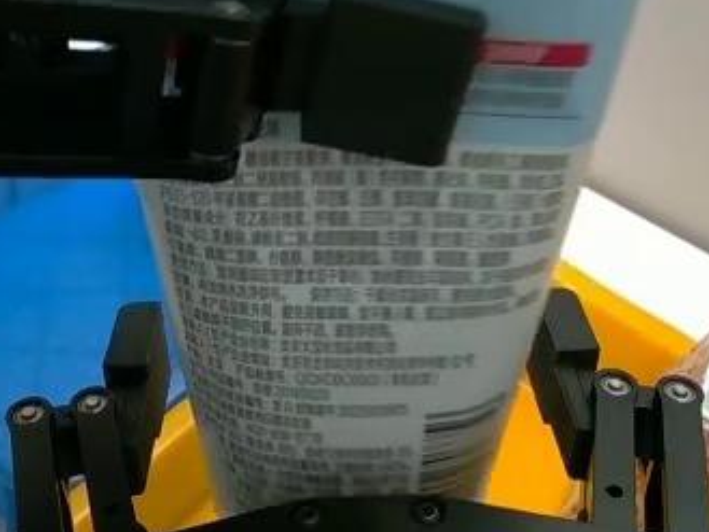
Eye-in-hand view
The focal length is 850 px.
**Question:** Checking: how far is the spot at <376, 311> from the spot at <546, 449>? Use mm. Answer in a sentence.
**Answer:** I get 310 millimeters.

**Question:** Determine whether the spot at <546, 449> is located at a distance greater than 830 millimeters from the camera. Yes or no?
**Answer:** no

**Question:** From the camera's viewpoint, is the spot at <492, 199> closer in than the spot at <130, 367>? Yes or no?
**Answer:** yes

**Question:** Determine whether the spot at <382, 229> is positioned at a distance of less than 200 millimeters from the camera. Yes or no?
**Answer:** yes

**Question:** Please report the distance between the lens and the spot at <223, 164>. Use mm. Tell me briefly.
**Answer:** Looks like 83 millimeters.

